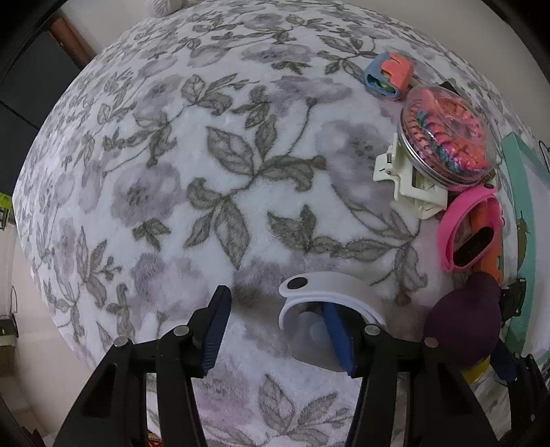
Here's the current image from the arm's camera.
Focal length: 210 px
| nearest pick (the point at [200, 352], the point at [317, 327]) | the point at [200, 352] |
| distance from camera to the point at [221, 312] | 97 mm |
| the point at [130, 90] distance to camera | 174 mm |
| the point at [149, 240] distance from lens | 137 mm |
| the point at [425, 296] range from camera | 117 mm |
| the point at [409, 230] camera depth | 125 mm |
